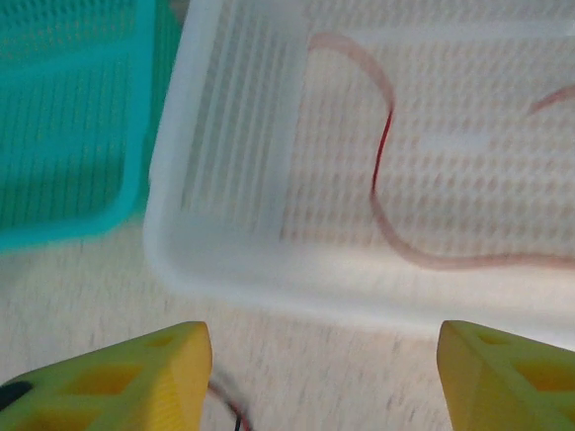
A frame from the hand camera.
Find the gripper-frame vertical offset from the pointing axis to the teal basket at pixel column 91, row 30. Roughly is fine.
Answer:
Up: 5 cm
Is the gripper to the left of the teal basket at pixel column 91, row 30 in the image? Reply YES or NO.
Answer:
NO
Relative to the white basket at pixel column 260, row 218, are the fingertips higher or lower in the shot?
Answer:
Lower
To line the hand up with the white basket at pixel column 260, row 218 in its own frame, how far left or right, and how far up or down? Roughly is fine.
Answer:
Left: 5 cm, then down: 8 cm
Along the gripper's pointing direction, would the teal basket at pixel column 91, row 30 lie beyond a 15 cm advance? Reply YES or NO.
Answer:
YES
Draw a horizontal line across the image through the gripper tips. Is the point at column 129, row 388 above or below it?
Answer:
Below
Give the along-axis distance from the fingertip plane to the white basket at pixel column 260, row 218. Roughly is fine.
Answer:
~20 cm
